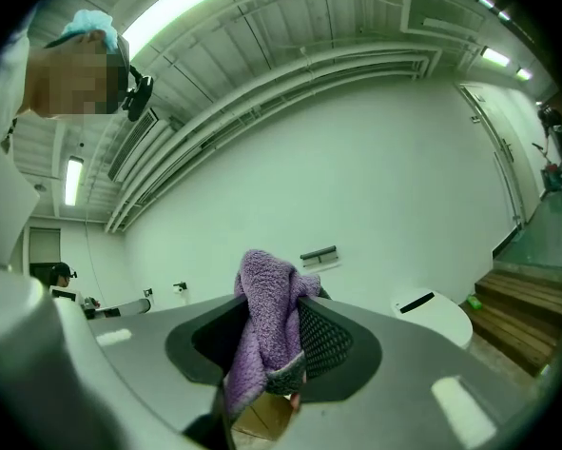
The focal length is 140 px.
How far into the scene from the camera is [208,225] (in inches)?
60.90

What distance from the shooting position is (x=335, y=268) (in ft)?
3.701

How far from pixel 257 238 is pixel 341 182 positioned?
2.989 feet

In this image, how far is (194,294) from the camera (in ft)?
5.190

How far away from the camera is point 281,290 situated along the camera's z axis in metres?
0.094

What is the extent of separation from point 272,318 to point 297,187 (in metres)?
1.246

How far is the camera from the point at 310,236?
1.203 metres

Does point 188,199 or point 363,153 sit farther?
point 188,199

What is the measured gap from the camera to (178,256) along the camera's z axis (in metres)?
1.701

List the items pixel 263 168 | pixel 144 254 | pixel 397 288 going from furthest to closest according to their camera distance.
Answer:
pixel 144 254
pixel 263 168
pixel 397 288

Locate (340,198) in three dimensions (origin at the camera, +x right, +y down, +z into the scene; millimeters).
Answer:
(498, -222, 1142)

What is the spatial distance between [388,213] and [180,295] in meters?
2.648

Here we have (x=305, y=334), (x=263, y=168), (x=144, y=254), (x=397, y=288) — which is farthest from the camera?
(x=144, y=254)

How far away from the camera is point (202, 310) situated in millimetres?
69

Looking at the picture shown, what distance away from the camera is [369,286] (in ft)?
3.385

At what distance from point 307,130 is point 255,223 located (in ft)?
3.421

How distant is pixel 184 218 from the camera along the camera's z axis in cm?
169.7

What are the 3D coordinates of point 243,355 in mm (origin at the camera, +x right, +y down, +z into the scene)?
(-24, 87, 74)

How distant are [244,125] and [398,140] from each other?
60.78 inches

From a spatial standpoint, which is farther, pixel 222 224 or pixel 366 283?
pixel 222 224

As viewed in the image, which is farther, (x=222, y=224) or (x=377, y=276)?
(x=222, y=224)

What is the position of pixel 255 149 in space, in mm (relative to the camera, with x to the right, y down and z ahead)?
(-269, -802, 1417)

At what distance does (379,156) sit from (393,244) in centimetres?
75.0
